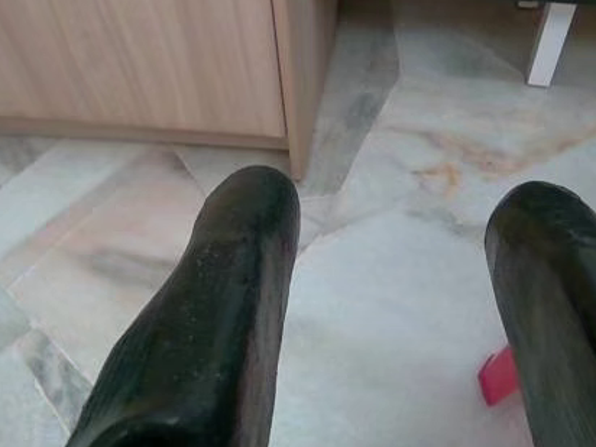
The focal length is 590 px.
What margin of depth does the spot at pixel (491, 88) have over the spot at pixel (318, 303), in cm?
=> 22.4 cm
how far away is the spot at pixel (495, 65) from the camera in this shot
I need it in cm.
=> 101.6 cm
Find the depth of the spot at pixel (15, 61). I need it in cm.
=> 78.0 cm
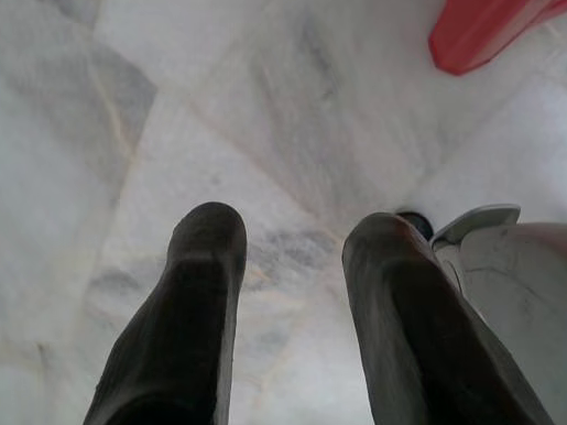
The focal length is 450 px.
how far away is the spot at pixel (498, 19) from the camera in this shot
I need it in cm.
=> 42.5 cm
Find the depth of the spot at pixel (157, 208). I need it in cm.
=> 67.6 cm
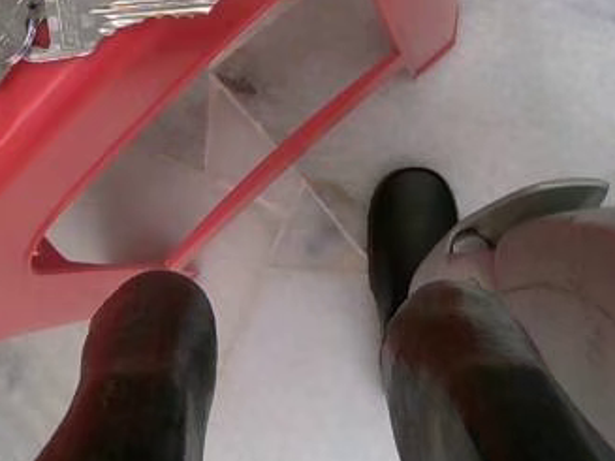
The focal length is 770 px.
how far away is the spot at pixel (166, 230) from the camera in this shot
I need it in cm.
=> 64.2 cm
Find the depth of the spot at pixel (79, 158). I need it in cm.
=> 22.0 cm
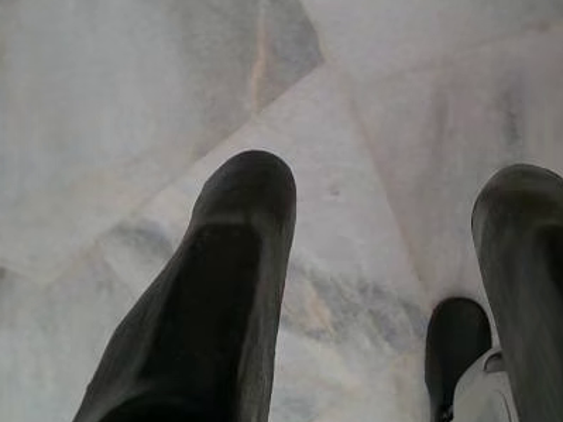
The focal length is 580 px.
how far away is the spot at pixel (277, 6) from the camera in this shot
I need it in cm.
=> 71.3 cm
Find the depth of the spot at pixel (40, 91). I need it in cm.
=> 78.3 cm
